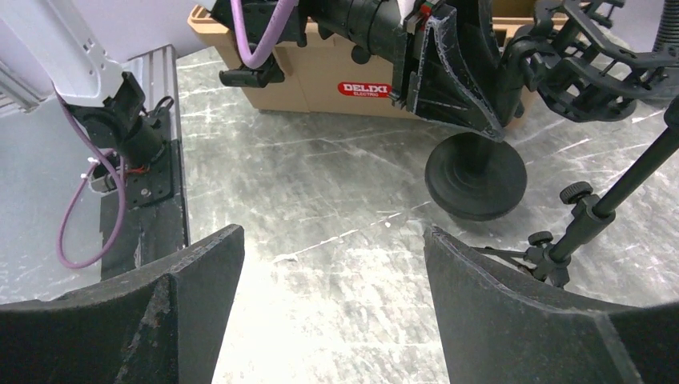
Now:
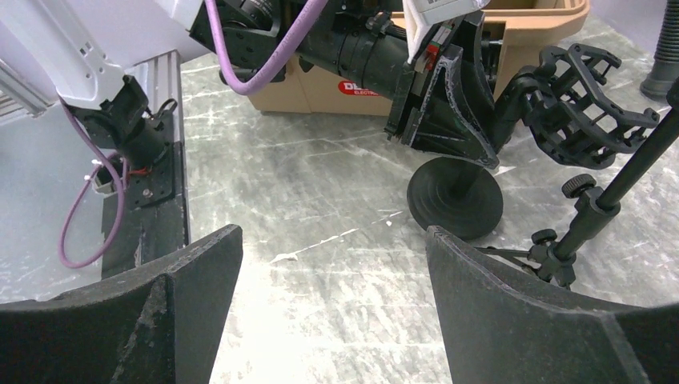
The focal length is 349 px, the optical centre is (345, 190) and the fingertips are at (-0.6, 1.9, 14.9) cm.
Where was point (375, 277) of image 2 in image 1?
[374, 278]
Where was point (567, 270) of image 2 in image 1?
[561, 271]
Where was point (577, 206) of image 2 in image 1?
[574, 212]
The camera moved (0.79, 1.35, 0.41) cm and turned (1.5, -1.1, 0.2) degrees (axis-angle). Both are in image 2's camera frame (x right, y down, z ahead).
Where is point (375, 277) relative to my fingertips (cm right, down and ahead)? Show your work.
In image 1: (374, 278)
Lens distortion: small
Corrected for the turn = (374, 278) rotated by (-1.5, 1.1, -0.2) degrees = (381, 288)
Disparity in y = 288 - 277 = 11 px
Pixels from centre = 288 - 190 = 98 px
Depth = (focal length * move down - pixels from centre * move ahead) / disparity = (349 * 1.35 - 98 * 0.41) / 11 = (471.15 - 40.18) / 11 = 430.97 / 11 = 39.2 cm
Right of the camera = (x - centre x) * depth / focal length = (375 - 345) * 39.2 / 349 = 3.4 cm
Down from the camera = (y - centre y) * depth / focal length = (277 - 190) * 39.2 / 349 = 9.8 cm
Offset = (right, down, depth) - fingertips = (3.4, 9.8, 39.2) - (-0.6, 1.9, 14.9) = (4.0, 7.9, 24.3) cm
Would closing now pinch that exact spot? no
